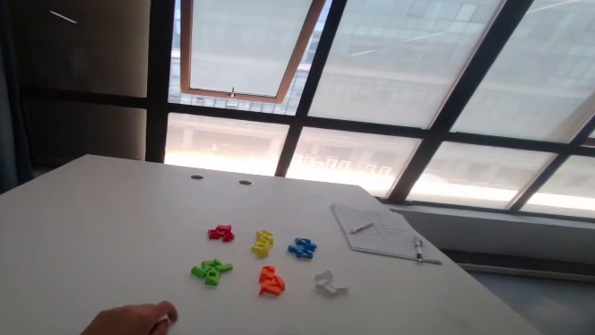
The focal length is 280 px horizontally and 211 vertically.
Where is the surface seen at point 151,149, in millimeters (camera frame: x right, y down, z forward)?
(-894, -158, 1592)

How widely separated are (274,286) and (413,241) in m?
0.50

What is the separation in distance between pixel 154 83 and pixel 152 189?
1.01 metres

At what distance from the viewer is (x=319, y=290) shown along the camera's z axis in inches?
21.68

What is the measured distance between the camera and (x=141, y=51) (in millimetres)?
1388

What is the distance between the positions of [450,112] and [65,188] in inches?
79.89

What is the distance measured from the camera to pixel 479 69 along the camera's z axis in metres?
1.84

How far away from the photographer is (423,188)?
2.25 metres

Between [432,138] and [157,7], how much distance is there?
1.81 metres

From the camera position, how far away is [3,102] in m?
1.17

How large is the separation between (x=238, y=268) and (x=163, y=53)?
57.48 inches

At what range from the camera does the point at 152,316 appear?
337mm

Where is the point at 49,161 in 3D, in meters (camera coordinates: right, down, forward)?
(-1.623, -0.075, 1.504)

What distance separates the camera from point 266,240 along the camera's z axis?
67.8cm

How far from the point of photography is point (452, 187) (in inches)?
94.11

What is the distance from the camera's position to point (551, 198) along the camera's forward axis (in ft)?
8.43

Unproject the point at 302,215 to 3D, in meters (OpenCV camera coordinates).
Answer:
(0.011, 0.195, 0.888)
